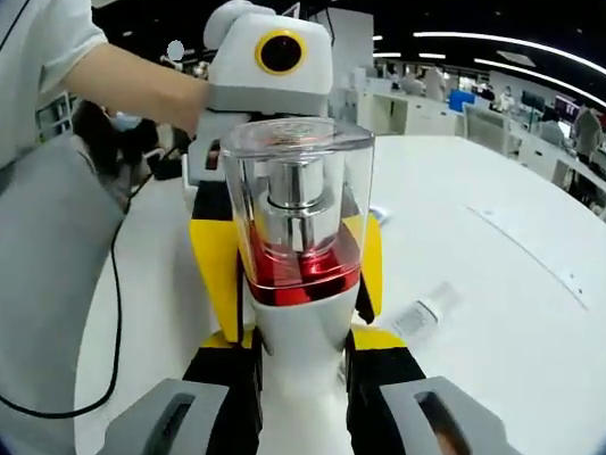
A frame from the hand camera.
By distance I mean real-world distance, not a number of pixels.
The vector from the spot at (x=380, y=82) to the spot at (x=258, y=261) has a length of 162.3 in.
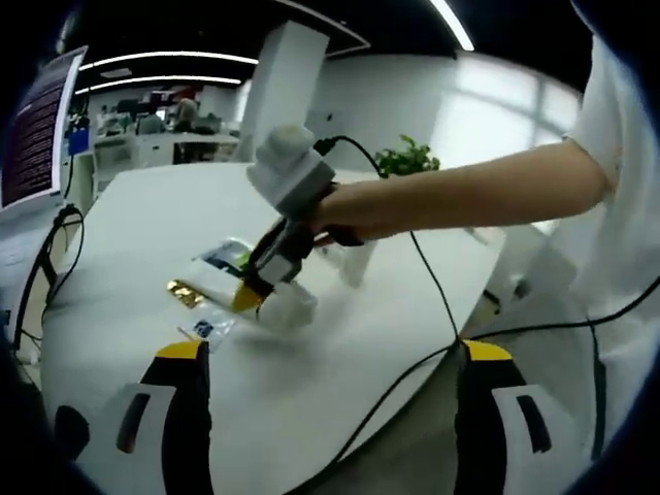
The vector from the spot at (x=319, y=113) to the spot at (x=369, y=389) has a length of 162.1 in.
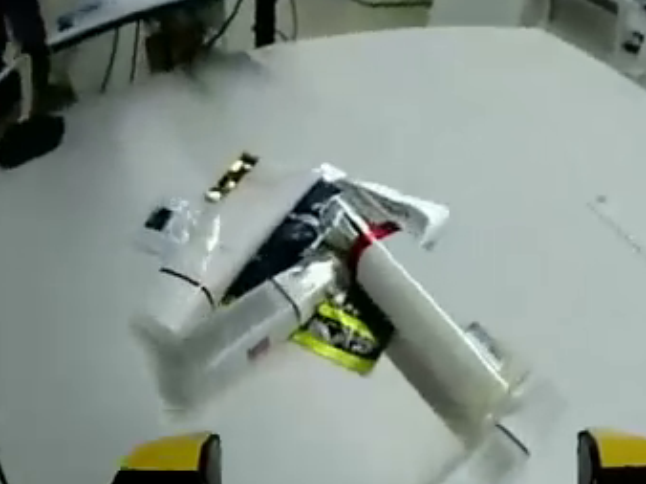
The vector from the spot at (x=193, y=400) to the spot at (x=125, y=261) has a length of 5.1 in.
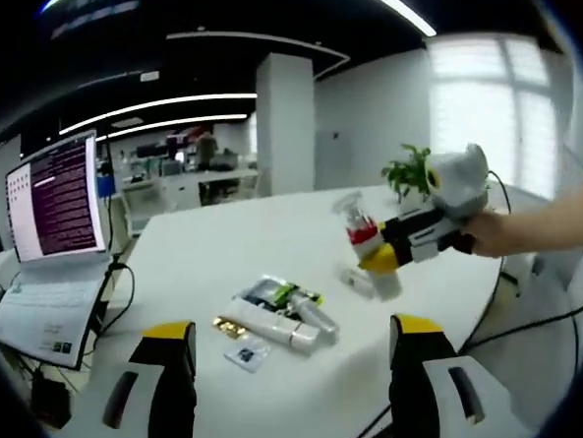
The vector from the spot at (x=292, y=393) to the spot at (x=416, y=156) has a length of 47.1 in.
